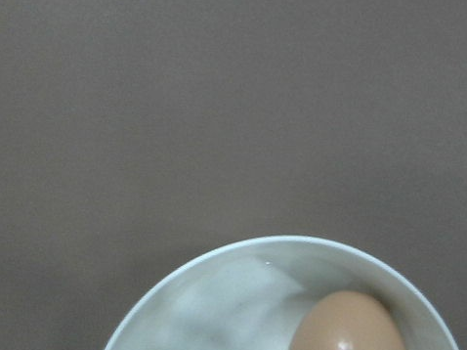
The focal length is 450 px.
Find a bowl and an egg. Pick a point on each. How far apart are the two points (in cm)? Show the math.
Bowl: pixel (220, 321), depth: about 17.6 cm
Egg: pixel (348, 338), depth: about 14.5 cm
Difference across the image: about 4.4 cm
Depth difference = 17.6 - 14.5 = 3.1 cm
Straight-line distance = sqrt(difference across the image^2 + depth difference^2) = sqrt(4.4^2 + 3.1^2) = 5.4 cm
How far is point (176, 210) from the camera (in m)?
0.183
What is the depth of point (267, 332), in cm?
17.7
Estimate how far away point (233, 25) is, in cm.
19.1
